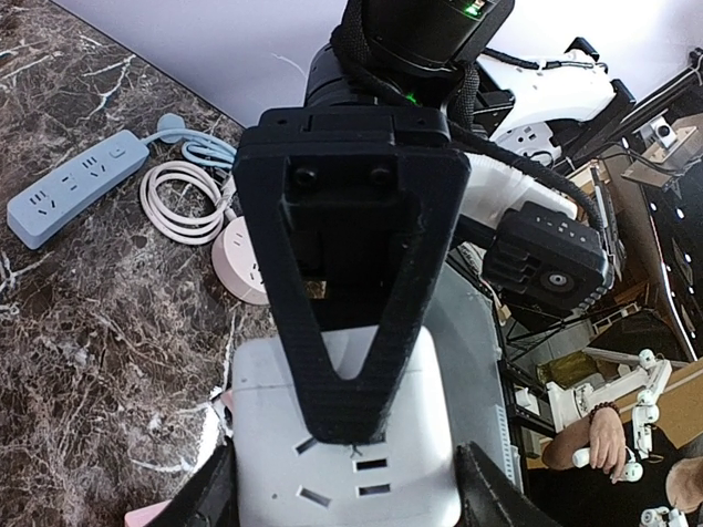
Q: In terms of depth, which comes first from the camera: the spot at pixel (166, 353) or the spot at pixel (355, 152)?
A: spot at pixel (355, 152)
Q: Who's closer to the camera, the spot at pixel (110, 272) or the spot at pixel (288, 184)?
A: spot at pixel (288, 184)
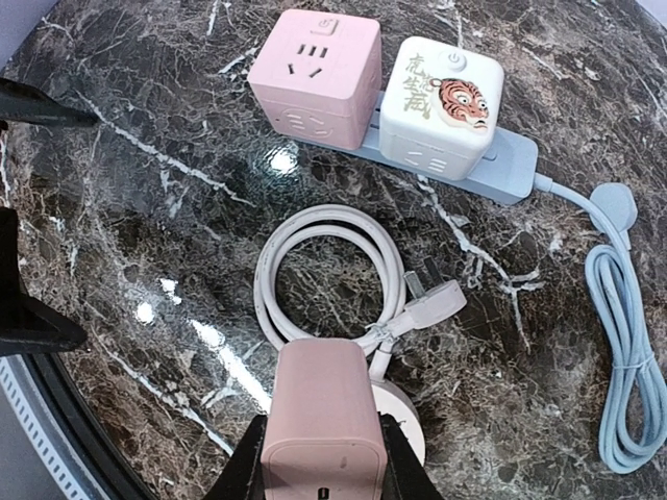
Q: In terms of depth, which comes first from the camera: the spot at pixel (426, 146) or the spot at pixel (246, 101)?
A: spot at pixel (426, 146)
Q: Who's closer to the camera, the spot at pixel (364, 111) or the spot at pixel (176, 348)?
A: spot at pixel (364, 111)
